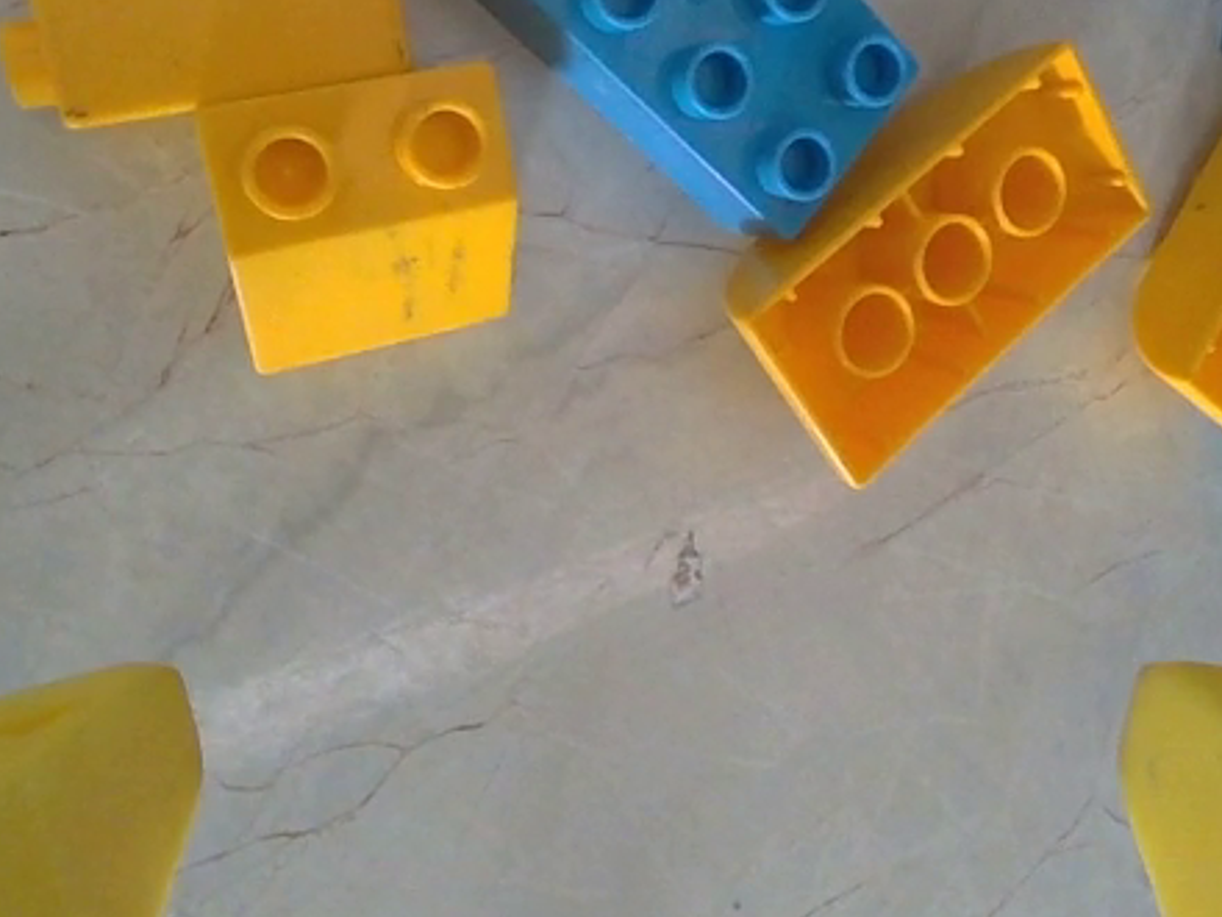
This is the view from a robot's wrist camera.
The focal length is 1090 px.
<question>I need the width of the yellow lego near column 365, row 209. (Unit: centimeters) Round it.</question>
<answer>3 cm</answer>
